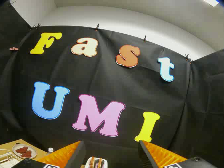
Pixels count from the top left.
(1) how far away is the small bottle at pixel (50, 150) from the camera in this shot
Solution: 40.8cm.
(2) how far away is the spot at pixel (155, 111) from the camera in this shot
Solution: 81.5cm.
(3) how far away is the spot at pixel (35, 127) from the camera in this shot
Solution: 66.8cm.
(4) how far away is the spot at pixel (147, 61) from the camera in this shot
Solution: 93.8cm.
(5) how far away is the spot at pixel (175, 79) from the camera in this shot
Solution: 92.1cm.
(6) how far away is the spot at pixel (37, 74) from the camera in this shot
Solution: 79.8cm.
